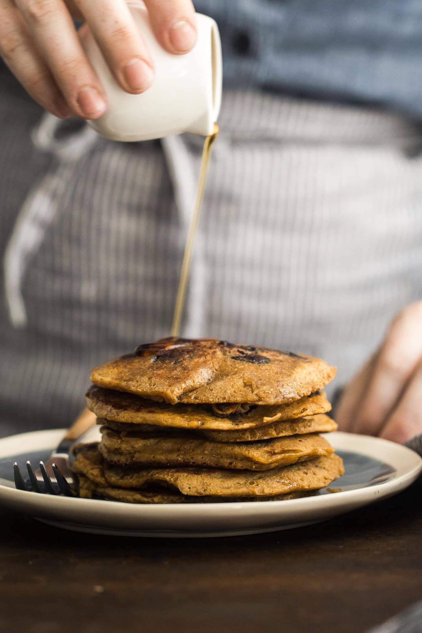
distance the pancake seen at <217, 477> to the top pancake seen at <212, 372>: 0.050 metres.
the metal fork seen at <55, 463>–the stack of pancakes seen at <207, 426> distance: 0.118 metres.
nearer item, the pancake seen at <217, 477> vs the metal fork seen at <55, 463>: The pancake.
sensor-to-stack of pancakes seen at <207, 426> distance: 0.429 metres.
